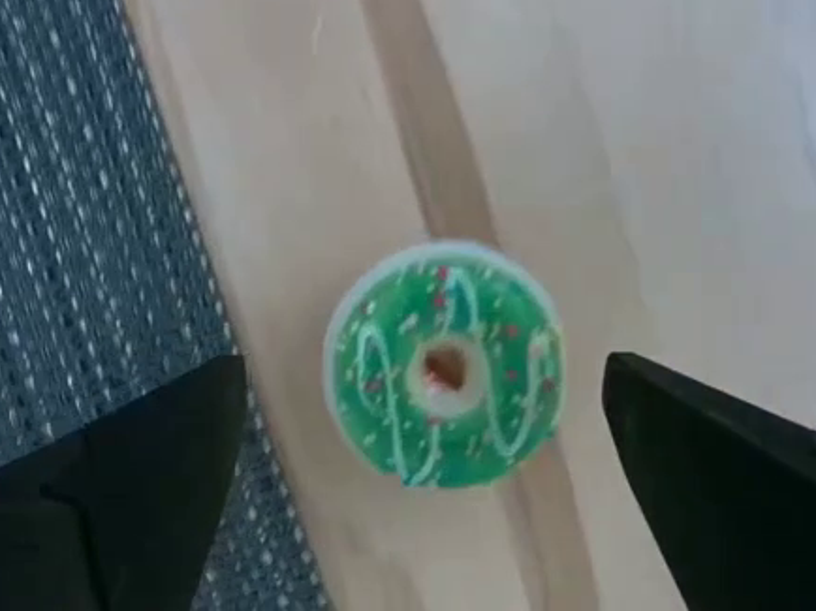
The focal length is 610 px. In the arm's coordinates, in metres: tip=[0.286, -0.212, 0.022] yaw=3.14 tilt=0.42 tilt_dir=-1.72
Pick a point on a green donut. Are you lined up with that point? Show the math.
Green donut: at (442, 339)
Where the gripper would land: (423, 380)
Gap right in the picture: about 0.004 m
Gap up in the picture: about 0.008 m
Picture right, in the arm's axes = (cos(yaw), sin(yaw)) = (cos(3.14), sin(3.14)) = (-1.000, 0.002)
Picture up, in the arm's axes = (-sin(yaw), cos(yaw)) = (-0.002, -1.000)
Move = gap right * picture right + gap up * picture up = 0.004 * (-1.000, 0.002) + 0.008 * (-0.002, -1.000) = (-0.004, -0.008) m
Goal = tip + move = (0.286, -0.212) + (-0.004, -0.008) = (0.282, -0.220) m
Distance to move = sqrt((-0.004)^2 + (-0.008)^2) = 0.009 m
Lined up (within 0.02 m)? 0.009 < 0.02, so yes
